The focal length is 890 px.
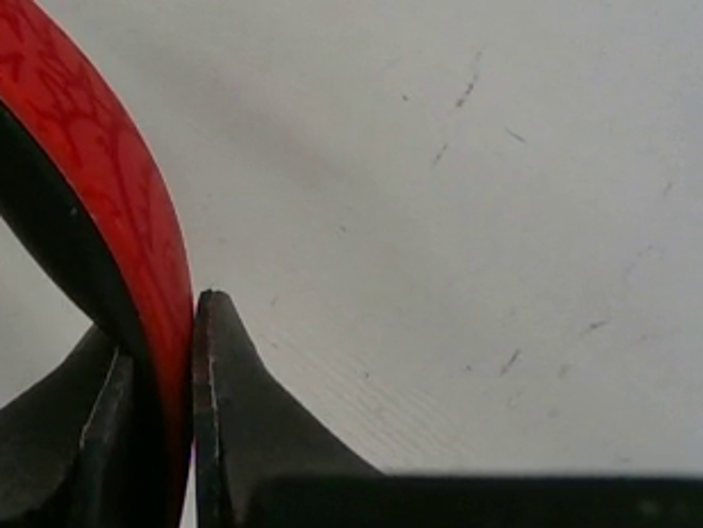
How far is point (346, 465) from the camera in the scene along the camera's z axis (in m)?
0.089

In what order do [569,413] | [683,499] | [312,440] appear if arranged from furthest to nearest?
[569,413] > [312,440] > [683,499]

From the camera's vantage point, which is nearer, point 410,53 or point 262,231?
point 262,231

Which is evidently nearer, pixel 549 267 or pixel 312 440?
pixel 312 440

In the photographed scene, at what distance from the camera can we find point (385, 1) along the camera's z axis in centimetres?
46.3

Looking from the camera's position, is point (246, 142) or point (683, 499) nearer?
point (683, 499)

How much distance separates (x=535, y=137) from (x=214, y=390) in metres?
0.368

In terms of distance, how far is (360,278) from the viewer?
426 mm

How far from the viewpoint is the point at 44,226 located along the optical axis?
0.326 ft

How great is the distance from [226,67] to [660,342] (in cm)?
24.4

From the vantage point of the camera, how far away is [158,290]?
10.6 centimetres

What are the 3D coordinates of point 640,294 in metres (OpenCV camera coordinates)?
(0.132, 0.013, 0.440)

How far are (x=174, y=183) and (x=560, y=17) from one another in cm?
21.7

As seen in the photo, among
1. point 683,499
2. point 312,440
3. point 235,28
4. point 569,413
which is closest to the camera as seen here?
point 683,499

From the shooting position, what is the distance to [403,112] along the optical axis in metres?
0.449

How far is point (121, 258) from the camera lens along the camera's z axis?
10.0 centimetres

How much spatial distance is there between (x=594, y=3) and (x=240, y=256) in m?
0.228

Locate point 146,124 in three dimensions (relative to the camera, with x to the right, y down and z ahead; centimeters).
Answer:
(-10.2, -7.0, 43.2)

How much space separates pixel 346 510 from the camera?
0.041m

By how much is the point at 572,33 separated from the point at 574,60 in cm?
1.6

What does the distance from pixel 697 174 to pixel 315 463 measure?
0.412 meters

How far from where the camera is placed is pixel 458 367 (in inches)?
16.57

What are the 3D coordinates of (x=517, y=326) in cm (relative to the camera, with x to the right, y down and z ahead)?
(7.4, 2.8, 42.9)
